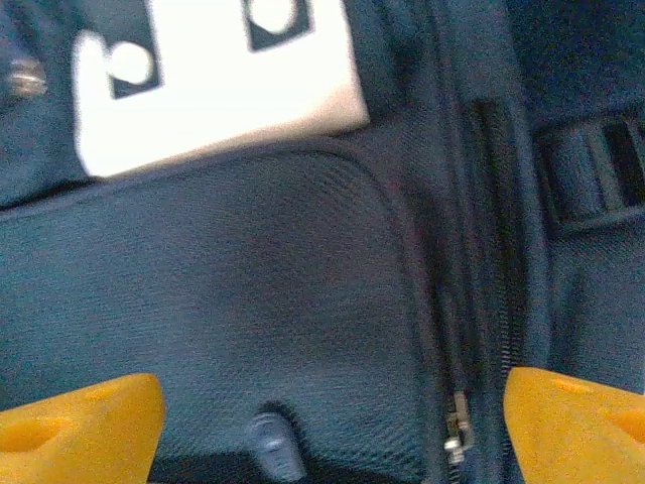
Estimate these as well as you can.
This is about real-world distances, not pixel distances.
Measured point to point, pixel 31,215 and pixel 409,436 are 16.7 centimeters apart.
The distance from the camera to pixel 239,300 is 13.0 centimeters.
The z-distance from the camera to pixel 114,164 is 15.2 centimeters.
From the viewpoint of this photo, pixel 303,327 is 12.2 centimeters away.
Between pixel 60,367 and pixel 480,412, the one that lies farther from the camera is pixel 60,367.
